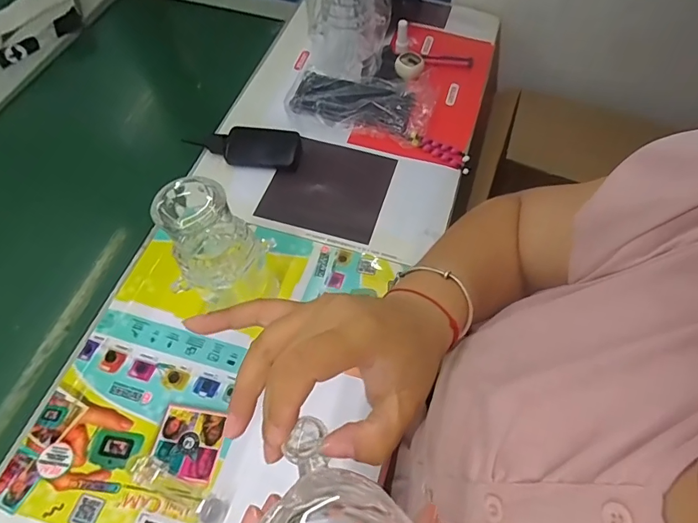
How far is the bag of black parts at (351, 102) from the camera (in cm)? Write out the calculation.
Edges: (288, 101), (432, 109)
True size ≈ 20.1 cm
Apparent size = √((432 − 288)² + (109 − 101)²) = 144 px
Focal length ≈ 440 px
Distance = focal length × true size ÷ apparent size = 440 × 20.1 ÷ 144 = 61.4 cm
